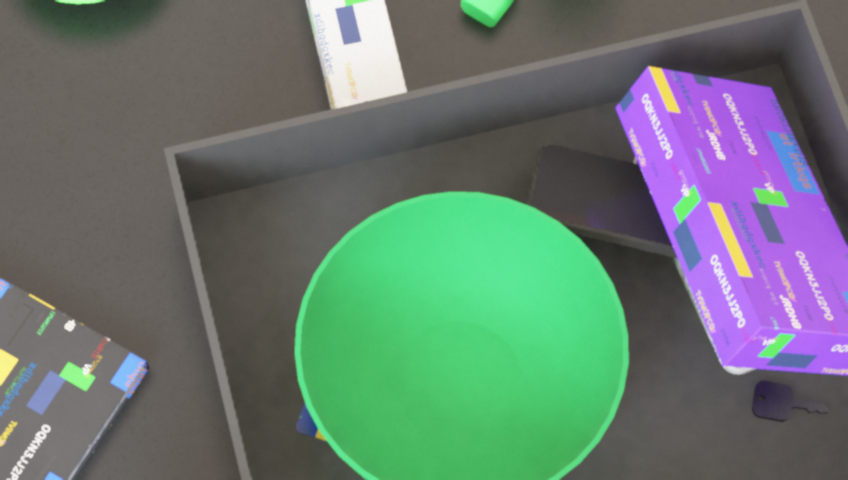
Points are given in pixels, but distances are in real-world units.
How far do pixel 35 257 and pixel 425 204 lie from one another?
9.83 inches

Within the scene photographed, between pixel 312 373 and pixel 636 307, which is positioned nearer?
pixel 312 373

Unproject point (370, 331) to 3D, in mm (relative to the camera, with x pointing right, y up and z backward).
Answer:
(-32, -55, -1139)

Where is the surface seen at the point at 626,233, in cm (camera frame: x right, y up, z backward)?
(12.0, 0.4, -112.5)

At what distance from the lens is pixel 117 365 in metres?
1.131

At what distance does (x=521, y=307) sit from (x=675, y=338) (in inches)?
3.78

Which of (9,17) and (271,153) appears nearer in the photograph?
(271,153)

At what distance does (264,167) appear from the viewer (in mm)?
1167

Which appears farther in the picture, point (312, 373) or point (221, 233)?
point (221, 233)

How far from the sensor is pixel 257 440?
3.697ft

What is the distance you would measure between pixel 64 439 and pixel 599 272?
327 mm

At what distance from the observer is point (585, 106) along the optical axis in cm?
120.9

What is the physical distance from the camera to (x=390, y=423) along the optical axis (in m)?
1.124

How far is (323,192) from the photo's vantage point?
1188 mm

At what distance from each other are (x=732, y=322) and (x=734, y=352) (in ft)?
0.054

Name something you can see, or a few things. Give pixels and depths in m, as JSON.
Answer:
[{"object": "box", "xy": [743, 220], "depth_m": 1.072}]

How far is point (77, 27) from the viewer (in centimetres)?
123.4

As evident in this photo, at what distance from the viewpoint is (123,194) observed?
118.9cm
